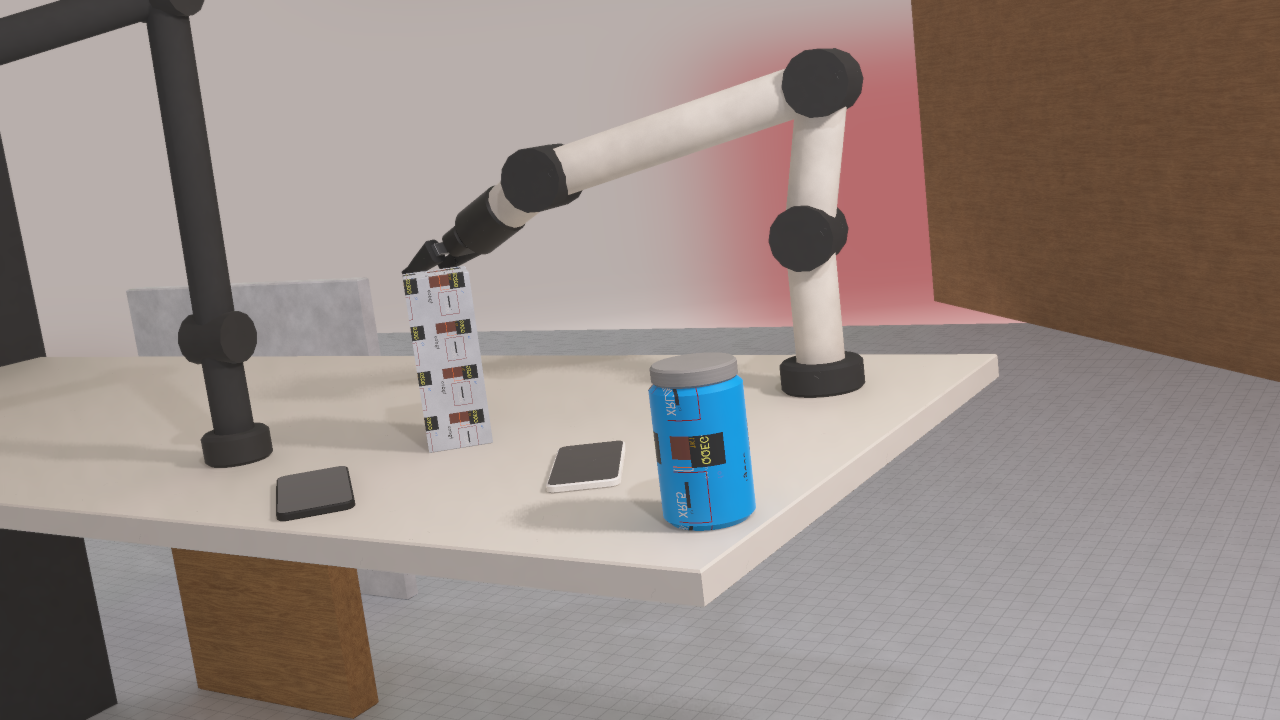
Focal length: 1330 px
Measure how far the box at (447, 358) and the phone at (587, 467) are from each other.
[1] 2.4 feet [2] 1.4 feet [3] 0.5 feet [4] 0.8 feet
[4]
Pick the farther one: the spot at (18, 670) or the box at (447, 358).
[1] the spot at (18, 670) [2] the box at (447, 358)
[1]
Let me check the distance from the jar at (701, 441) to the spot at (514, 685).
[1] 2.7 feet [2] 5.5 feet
[2]
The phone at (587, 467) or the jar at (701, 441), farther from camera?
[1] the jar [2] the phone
[2]
